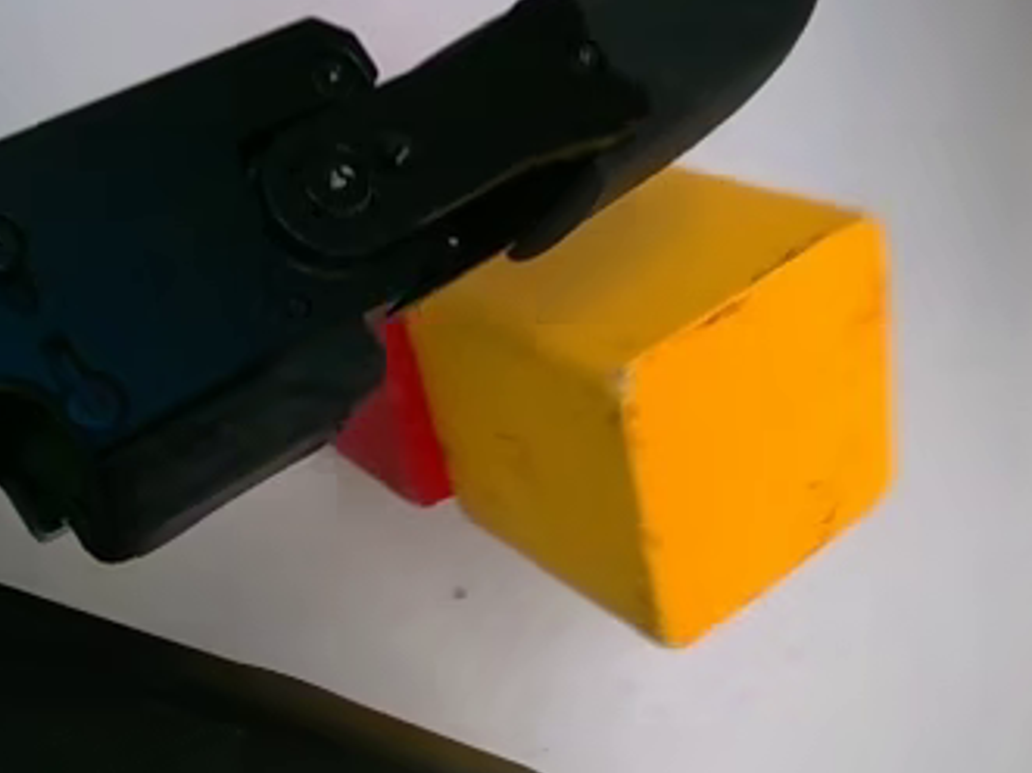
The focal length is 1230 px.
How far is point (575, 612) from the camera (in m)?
0.305
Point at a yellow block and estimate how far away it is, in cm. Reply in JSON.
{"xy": [656, 394], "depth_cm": 14.7}
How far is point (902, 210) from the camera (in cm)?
32.0
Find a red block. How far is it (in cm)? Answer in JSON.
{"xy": [391, 434], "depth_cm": 19.5}
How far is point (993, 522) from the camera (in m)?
0.413
